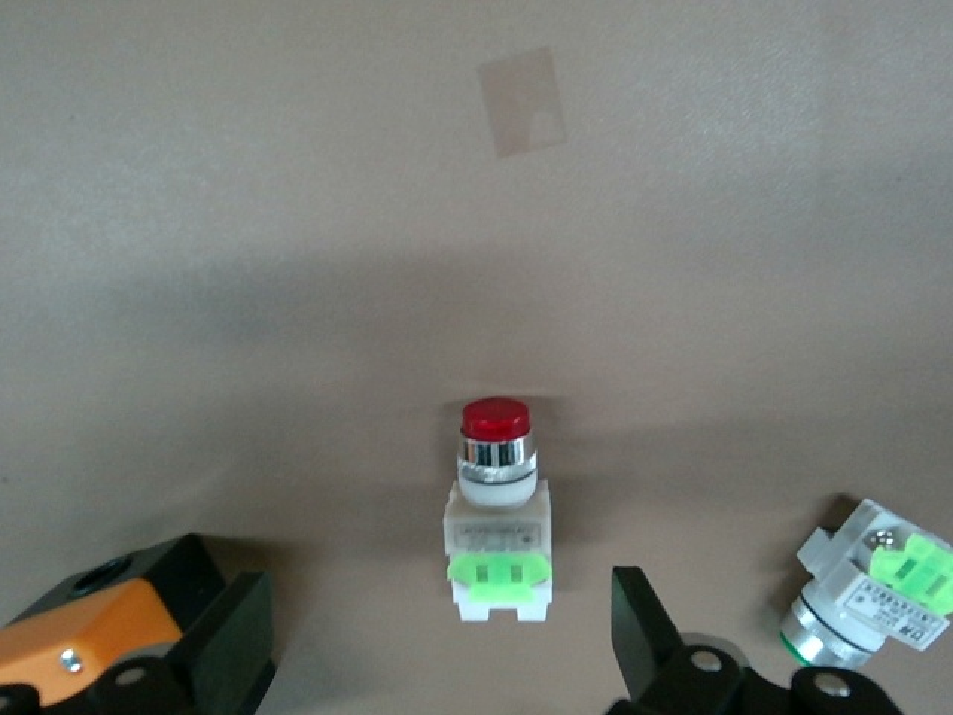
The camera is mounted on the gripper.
finger-to-red button at <502, 514> gap: 38 mm
